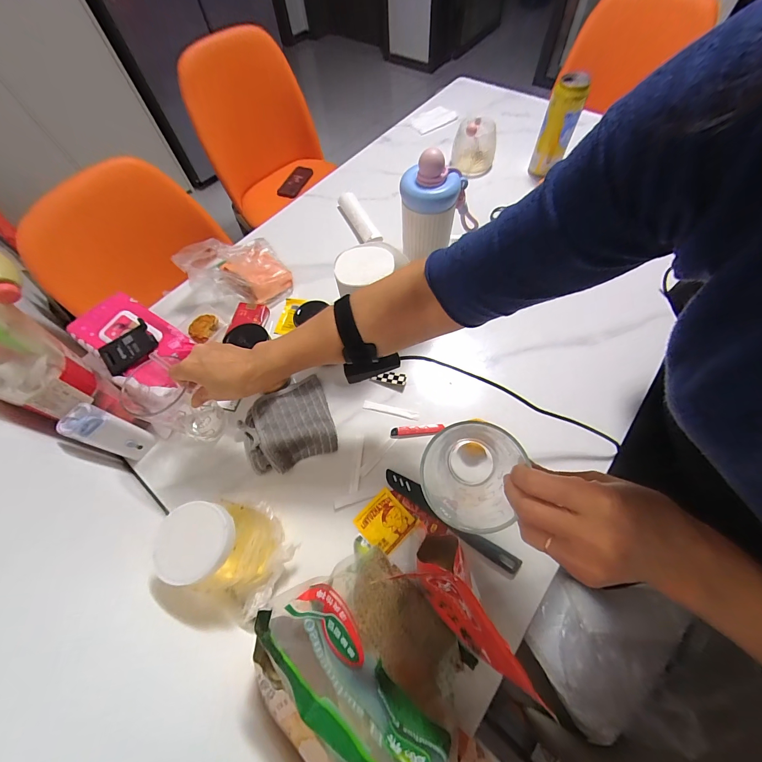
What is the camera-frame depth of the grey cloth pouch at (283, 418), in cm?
50.0
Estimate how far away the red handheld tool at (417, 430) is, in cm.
49.5
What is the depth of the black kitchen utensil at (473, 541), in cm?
44.0
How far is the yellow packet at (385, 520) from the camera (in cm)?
44.5
